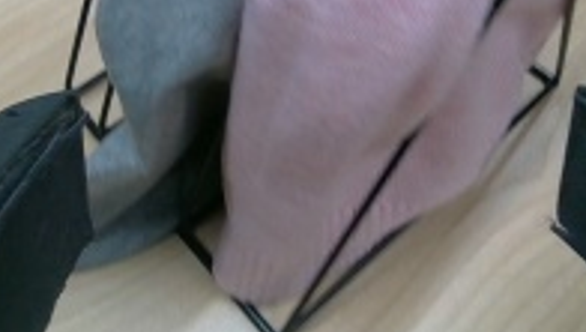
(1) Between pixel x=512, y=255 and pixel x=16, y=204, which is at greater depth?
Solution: Pixel x=512, y=255.
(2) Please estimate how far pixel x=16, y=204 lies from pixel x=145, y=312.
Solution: 20.7 cm.
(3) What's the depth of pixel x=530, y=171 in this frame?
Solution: 30.8 cm.
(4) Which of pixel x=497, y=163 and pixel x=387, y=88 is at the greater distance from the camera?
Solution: Pixel x=497, y=163.
